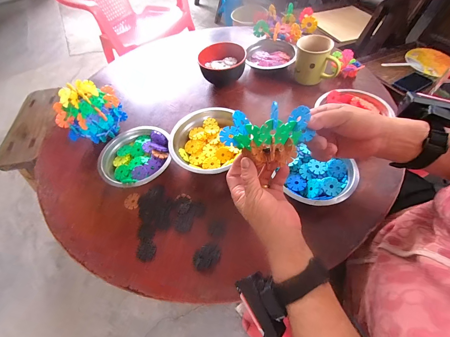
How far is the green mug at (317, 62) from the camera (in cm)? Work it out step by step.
Opposite edges: (314, 34), (314, 85)
Physical size ≈ 12.5 cm
Apparent size = 85 − 34 = 51 px
Focal length ≈ 230 px
Depth = focal length × physical size ÷ apparent size = 230 × 12.5 ÷ 51 = 56.4 cm
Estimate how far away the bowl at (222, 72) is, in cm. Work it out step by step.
Opposite edges: (198, 64), (245, 64)
Physical size ≈ 12.3 cm
Apparent size = 245 − 198 = 47 px
Depth = focal length × physical size ÷ apparent size = 230 × 12.3 ÷ 47 = 60.2 cm
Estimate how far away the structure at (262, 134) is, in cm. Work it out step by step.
Opposite edges: (219, 134), (315, 134)
Physical size ≈ 11.8 cm
Apparent size = 315 − 219 = 96 px
Depth = focal length × physical size ÷ apparent size = 230 × 11.8 ÷ 96 = 28.3 cm
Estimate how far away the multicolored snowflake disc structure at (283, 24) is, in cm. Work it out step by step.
Opposite edges: (258, 20), (314, 31)
Physical size ≈ 16.4 cm
Apparent size = √((314 − 258)² + (31 − 20)²) = 57 px
Depth = focal length × physical size ÷ apparent size = 230 × 16.4 ÷ 57 = 66.2 cm
